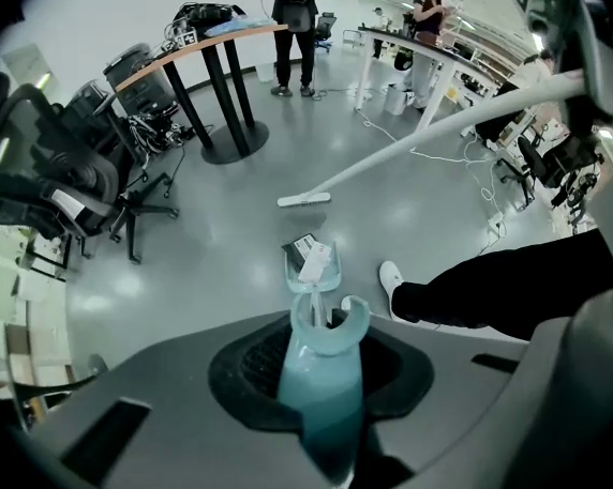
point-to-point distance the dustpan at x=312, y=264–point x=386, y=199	62 cm.
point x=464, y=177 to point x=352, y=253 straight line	137 cm.
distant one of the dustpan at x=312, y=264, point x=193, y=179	Point x=193, y=179.
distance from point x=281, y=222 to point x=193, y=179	83 cm.
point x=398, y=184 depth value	96 cm.
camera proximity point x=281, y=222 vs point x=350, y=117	Point x=281, y=222.
